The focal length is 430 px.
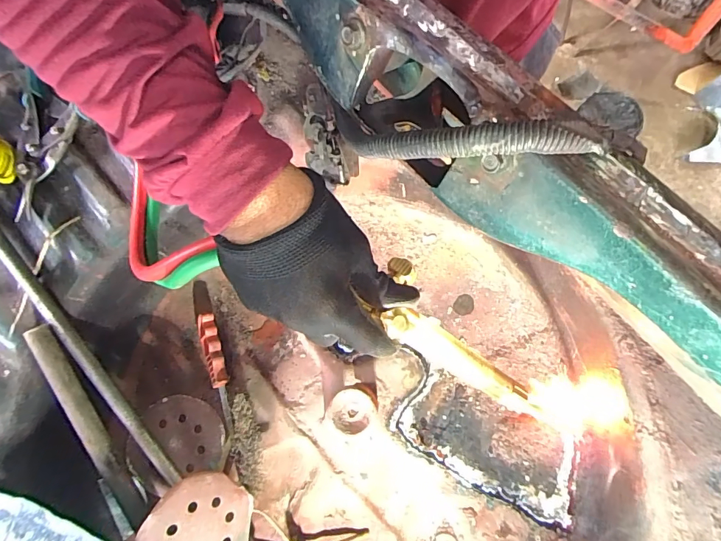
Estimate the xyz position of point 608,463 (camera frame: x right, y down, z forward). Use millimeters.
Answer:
(259, 202, 443)

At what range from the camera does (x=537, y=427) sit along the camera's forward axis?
522 mm

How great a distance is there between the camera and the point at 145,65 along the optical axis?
232 mm

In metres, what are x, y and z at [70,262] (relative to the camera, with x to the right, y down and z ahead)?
(-0.315, -0.008, 0.462)

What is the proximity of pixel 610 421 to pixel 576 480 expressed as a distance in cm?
8.8

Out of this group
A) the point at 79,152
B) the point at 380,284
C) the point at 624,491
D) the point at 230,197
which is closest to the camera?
the point at 230,197

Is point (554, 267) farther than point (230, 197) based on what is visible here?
Yes

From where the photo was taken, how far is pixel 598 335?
438 mm

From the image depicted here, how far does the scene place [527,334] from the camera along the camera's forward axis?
1.782 feet

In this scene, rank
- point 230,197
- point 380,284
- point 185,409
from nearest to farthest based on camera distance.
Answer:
point 230,197 → point 380,284 → point 185,409

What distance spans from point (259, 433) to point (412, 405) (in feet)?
0.614

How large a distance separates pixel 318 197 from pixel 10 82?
1.611ft

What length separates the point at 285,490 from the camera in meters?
0.515

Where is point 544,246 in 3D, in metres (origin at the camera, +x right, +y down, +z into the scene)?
(0.095, -0.012, 0.221)

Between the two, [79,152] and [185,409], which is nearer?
[79,152]

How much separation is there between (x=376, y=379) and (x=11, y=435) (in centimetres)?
38.5

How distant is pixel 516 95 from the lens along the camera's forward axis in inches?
8.32

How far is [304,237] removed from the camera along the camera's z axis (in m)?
0.254

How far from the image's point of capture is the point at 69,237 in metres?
0.460

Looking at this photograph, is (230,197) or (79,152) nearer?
(230,197)

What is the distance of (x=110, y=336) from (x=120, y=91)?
1.306 ft

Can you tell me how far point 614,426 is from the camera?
1.469ft

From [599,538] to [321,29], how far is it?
0.523 metres
